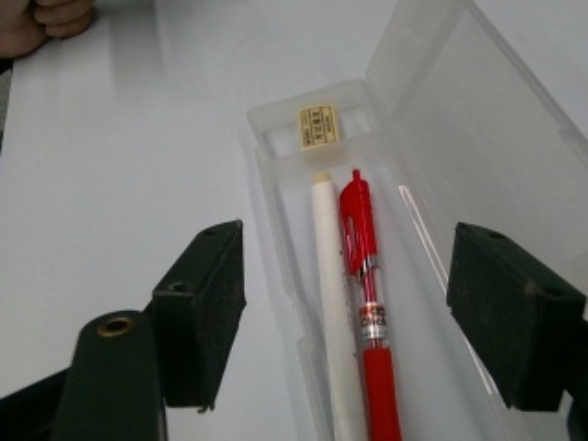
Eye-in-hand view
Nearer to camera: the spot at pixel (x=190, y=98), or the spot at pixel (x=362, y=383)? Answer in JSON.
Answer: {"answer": "spot at pixel (x=362, y=383)"}
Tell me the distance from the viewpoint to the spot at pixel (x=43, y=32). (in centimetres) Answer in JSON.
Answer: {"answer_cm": 34.0}
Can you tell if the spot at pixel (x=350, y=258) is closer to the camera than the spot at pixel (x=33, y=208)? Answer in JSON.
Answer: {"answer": true}
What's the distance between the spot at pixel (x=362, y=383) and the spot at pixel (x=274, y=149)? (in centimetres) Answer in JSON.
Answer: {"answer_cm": 14.1}
